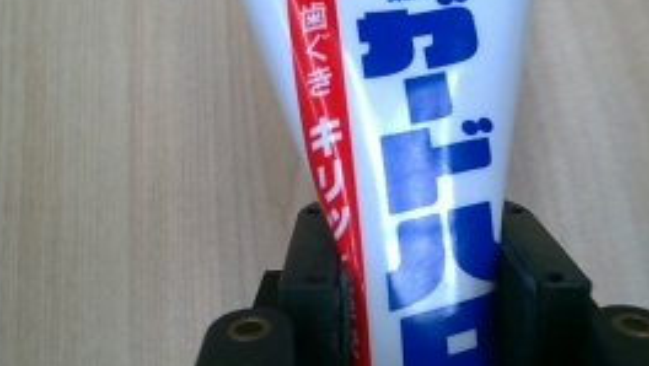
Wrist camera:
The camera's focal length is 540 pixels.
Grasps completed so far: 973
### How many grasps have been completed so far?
973 grasps

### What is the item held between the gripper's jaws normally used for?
It holds toothpaste for cleaning teeth.

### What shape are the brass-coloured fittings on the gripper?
Round, like rings

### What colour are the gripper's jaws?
The gripper's jaws are black.

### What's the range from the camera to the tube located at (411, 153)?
7.8 centimetres

